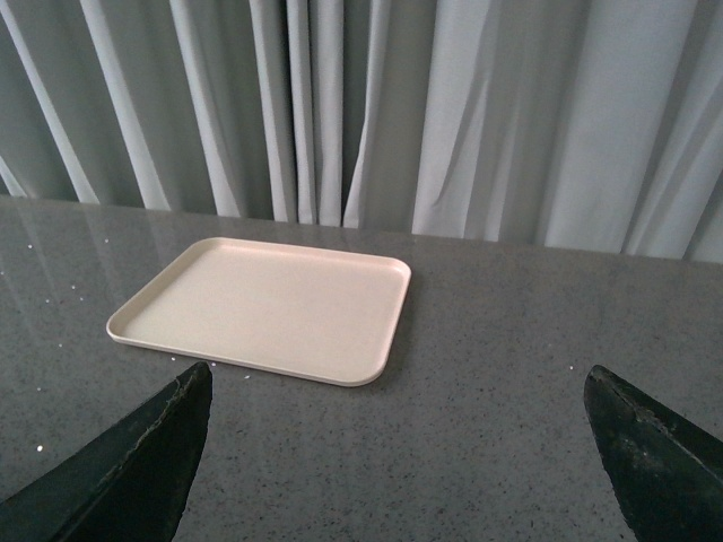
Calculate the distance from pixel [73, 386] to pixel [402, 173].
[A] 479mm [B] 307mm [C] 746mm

A

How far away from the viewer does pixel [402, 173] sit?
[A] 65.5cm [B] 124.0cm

A

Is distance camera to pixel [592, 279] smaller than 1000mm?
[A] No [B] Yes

B

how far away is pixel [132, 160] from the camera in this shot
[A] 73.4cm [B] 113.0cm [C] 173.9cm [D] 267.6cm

A

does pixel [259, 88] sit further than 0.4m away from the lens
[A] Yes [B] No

A

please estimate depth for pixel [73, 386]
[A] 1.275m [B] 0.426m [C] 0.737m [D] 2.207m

B

